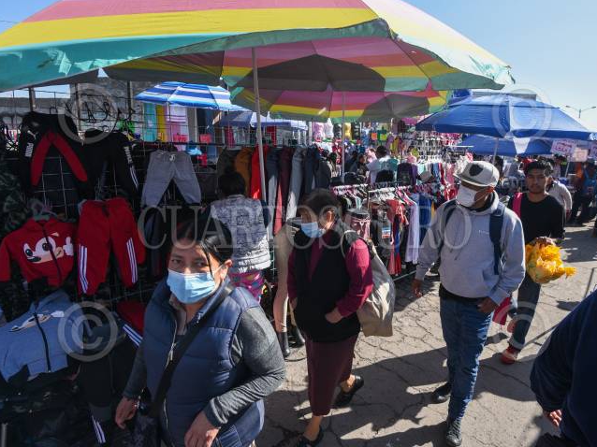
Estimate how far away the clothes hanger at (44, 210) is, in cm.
306.6
